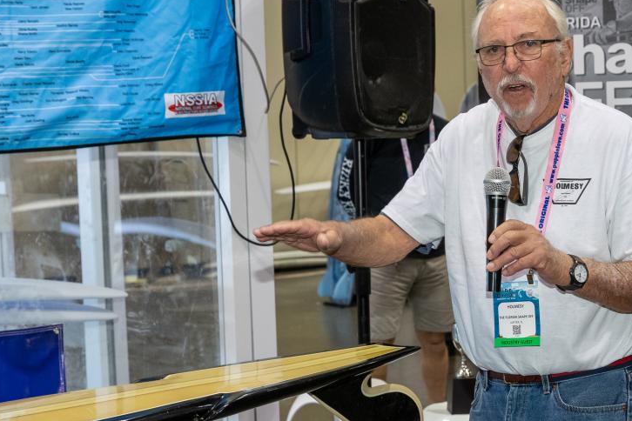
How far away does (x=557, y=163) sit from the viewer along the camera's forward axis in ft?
6.28

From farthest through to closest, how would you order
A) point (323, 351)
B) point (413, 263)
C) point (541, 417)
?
point (413, 263)
point (323, 351)
point (541, 417)

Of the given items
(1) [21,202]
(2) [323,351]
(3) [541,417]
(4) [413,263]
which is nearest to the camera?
(3) [541,417]

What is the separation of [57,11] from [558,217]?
58.3 inches

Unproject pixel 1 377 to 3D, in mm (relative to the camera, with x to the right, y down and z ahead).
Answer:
(-756, 401, 2241)

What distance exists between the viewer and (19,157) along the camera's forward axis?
266cm

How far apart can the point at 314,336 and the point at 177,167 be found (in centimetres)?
433

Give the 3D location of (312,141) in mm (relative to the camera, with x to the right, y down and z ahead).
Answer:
(-30, -676, 9146)

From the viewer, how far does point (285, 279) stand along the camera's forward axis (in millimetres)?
10285

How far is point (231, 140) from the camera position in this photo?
115 inches

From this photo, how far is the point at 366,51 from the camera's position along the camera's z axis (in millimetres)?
2633

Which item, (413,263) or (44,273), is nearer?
(44,273)

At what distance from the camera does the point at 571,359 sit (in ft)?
6.12

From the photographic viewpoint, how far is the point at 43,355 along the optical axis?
7.43 feet

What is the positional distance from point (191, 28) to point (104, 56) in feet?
0.95

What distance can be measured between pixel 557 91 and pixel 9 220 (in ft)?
5.14

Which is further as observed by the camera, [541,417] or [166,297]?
[166,297]

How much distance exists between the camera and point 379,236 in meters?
2.17

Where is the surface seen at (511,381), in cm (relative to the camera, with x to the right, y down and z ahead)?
(40, 35, 193)

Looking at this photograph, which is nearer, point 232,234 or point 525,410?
point 525,410

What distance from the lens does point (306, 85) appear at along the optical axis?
2796 mm

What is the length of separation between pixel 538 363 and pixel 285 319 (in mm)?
6208

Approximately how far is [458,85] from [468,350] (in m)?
6.17
